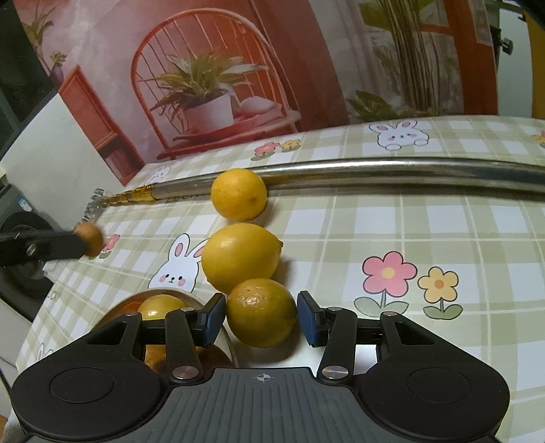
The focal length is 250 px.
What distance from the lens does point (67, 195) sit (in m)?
1.127

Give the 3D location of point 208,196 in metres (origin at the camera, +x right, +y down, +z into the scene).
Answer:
(-0.071, -0.057, 0.337)

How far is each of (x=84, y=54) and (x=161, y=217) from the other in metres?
0.640

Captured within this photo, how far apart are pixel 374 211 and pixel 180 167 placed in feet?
1.252

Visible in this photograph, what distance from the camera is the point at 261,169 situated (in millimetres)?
273

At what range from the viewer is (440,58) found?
311mm

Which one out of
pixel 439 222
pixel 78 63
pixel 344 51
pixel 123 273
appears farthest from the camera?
pixel 78 63

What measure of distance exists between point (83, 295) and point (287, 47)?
0.585 metres

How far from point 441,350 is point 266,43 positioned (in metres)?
0.566

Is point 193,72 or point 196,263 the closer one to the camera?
point 196,263

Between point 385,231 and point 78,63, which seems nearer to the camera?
point 385,231

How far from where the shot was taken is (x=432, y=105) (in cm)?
39.7

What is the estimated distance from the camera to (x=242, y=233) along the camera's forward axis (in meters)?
0.181

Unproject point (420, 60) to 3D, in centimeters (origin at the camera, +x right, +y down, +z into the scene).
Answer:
(31.5, -35.4, 33.9)

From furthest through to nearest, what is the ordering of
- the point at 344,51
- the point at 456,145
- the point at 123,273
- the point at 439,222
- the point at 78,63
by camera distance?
the point at 78,63
the point at 344,51
the point at 123,273
the point at 456,145
the point at 439,222

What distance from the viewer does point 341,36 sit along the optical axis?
364mm

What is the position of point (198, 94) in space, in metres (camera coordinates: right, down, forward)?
(-0.156, -0.356, 0.545)

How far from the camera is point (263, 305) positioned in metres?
0.128

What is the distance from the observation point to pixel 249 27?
39.1 cm

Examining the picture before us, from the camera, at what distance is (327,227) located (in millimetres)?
219

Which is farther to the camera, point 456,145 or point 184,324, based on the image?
point 456,145

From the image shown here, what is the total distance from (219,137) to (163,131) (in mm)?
179

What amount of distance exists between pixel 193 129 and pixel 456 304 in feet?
2.250
